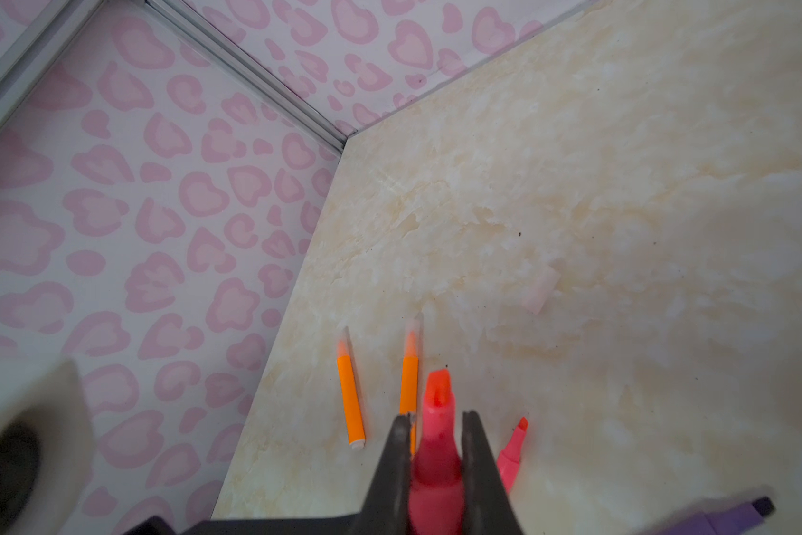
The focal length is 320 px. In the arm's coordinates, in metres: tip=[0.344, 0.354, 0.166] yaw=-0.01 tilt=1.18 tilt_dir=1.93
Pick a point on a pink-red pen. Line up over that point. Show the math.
Pink-red pen: at (437, 463)
Where the gripper would land: (599, 451)
Gap right in the picture ~ 0.016 m (measured parallel to the ground, though from here the point appears left of the landing spot)
Gap up in the picture ~ -0.007 m
Picture right, in the arm's axes = (cos(yaw), sin(yaw)) = (cos(-0.01), sin(-0.01)) = (1.000, -0.010)
Picture up, in the arm's axes = (-sin(yaw), cos(yaw)) = (0.010, 1.000)
Move = gap right * picture right + gap up * picture up = 0.016 * (1.000, -0.010) + (-0.007) * (0.010, 1.000) = (0.016, -0.007) m
Goal = tip + move = (0.344, 0.354) + (0.016, -0.007) = (0.360, 0.347) m
Length of the move = sqrt(0.016**2 + (-0.007)**2) = 0.017 m
Lined up already (within 0.02 m)? 0.017 < 0.02, so yes
